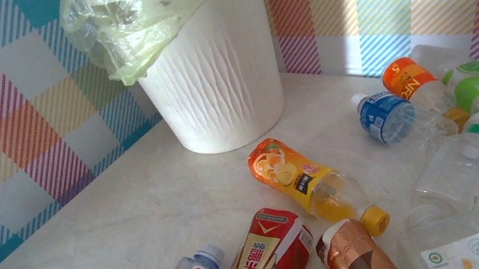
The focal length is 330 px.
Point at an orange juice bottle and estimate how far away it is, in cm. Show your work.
Position in the image: (326, 193)
Edges: (307, 211), (330, 167)
Span in the image = sqrt((330 - 307)^2 + (211 - 167)^2) = 50 px
Real span ≈ 5.9 cm
Depth = focal length * real span / span in the image = 330 * 5.9 / 50 = 38.9 cm
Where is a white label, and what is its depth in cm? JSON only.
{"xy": [470, 256], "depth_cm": 28.7}
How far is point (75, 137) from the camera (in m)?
0.66
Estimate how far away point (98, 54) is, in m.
0.48
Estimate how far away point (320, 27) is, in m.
0.61
